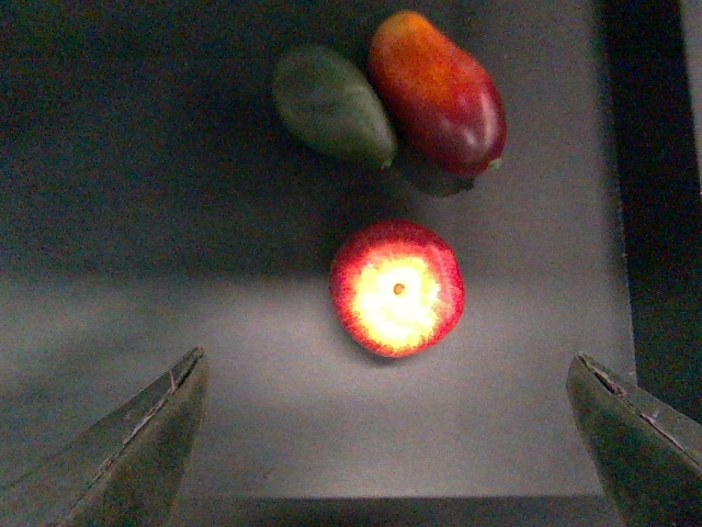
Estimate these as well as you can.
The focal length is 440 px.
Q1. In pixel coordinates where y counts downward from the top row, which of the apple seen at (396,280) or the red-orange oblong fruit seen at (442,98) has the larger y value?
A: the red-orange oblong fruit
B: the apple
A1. B

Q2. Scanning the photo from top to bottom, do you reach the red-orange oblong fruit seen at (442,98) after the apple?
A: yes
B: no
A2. B

